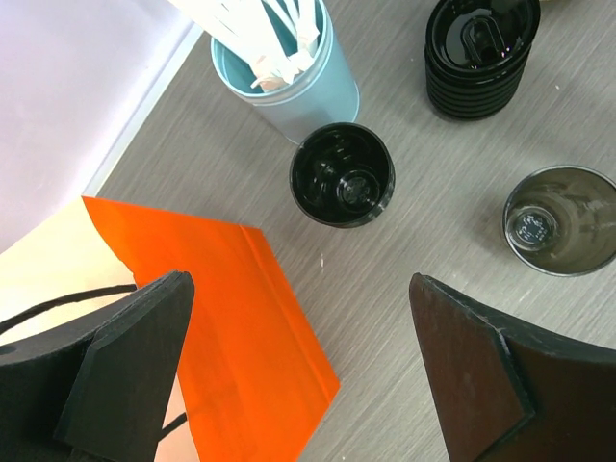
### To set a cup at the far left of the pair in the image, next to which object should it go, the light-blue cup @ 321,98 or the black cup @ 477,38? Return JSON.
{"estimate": "the light-blue cup"}

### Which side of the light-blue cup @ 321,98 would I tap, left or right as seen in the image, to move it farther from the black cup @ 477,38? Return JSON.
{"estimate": "right"}

